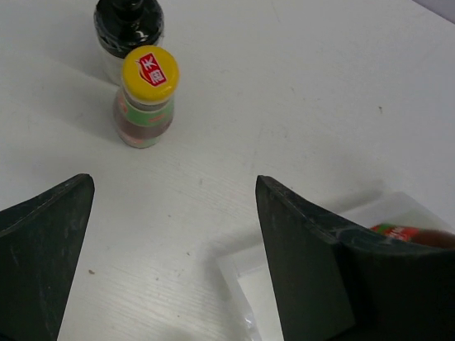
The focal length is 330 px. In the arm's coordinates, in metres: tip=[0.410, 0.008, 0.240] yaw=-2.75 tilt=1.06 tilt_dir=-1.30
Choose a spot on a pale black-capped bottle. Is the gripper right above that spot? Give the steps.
Pale black-capped bottle: pixel (128, 23)
Going straight down, the gripper lands at: (140, 192)
Gap right in the image ≈ -0.021 m
Gap up in the image ≈ 0.129 m
Image right, in the arm's axes = (cos(yaw), sin(yaw)) = (cos(-2.75), sin(-2.75)) = (-0.924, -0.382)
Image up, in the arm's axes = (-sin(yaw), cos(yaw)) = (0.382, -0.924)
Move = gap right × image right + gap up × image up = -0.021 × (-0.924, -0.382) + 0.129 × (0.382, -0.924) = (0.069, -0.111) m
New position = tip + move = (0.410, 0.008) + (0.069, -0.111) = (0.479, -0.103) m
Distance to move = √(0.069² + (-0.111)²) = 0.131 m
Lined up (within 0.02 m)? 0.131 ≥ 0.02, so no
